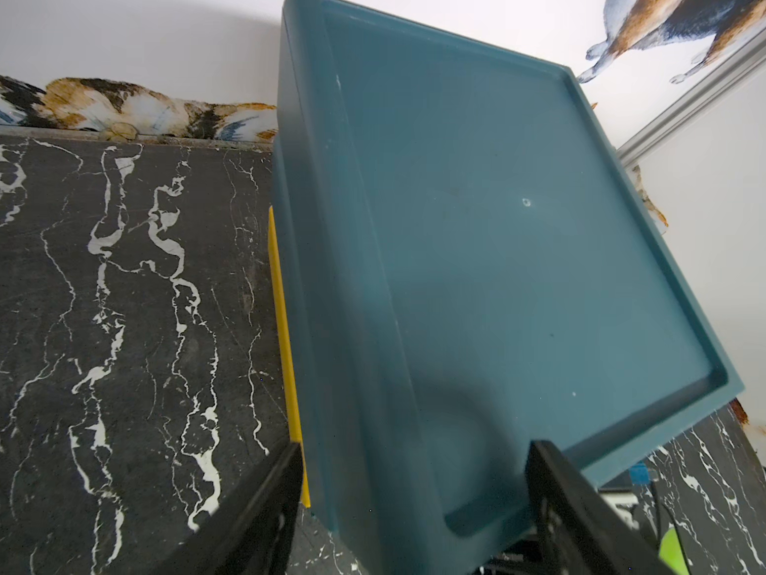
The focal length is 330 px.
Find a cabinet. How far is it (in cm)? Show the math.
Pixel: (491, 239)
Edges: (507, 50), (507, 548)
Span in the image = 548 − 50 = 498 px
Physical span ≈ 21.9 cm
Distance from the camera = focal length × physical span / span in the image = 330 × 21.9 / 498 = 14.5 cm
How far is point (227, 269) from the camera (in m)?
0.300
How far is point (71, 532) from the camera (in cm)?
20.4
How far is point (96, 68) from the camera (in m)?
0.276
